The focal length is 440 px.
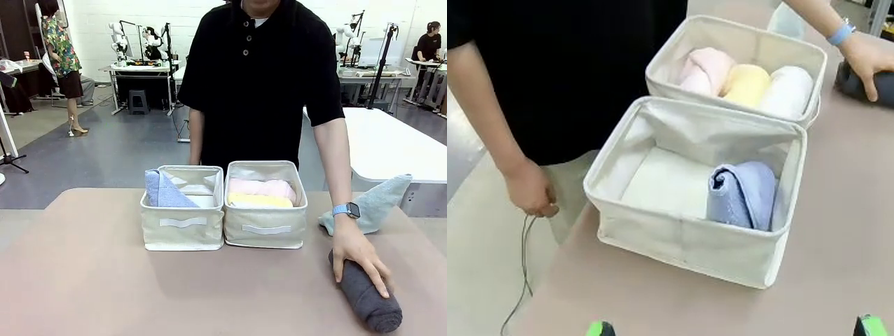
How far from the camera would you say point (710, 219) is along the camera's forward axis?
55.5 centimetres

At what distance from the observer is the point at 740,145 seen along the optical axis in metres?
0.700

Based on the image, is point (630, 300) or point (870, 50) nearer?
point (630, 300)

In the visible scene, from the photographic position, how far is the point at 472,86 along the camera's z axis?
0.614m

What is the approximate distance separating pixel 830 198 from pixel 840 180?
4.9 centimetres

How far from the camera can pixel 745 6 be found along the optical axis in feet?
3.724

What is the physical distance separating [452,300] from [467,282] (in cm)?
9.5

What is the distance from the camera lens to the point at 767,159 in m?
0.709

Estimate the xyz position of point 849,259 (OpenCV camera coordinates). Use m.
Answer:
(0.279, 0.141, 0.637)

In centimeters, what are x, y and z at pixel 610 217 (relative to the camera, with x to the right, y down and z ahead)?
(-8.4, 6.7, 60.5)

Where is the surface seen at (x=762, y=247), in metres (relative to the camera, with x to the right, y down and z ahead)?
(0.115, 0.099, 0.533)

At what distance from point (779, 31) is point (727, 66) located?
0.658 feet

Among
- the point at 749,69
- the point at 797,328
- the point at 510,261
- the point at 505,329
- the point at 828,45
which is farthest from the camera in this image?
the point at 510,261

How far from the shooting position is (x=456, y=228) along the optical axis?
173.5 centimetres

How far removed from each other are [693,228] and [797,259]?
0.655ft

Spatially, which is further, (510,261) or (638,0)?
(510,261)

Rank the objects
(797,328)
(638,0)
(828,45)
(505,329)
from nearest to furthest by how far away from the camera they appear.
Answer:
(797,328) → (638,0) → (828,45) → (505,329)

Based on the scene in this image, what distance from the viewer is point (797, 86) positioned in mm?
758

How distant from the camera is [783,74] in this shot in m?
0.789

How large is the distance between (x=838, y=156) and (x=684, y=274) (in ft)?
1.230

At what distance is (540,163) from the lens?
2.736ft

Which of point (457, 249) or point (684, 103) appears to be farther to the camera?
point (457, 249)

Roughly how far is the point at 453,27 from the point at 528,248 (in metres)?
1.268
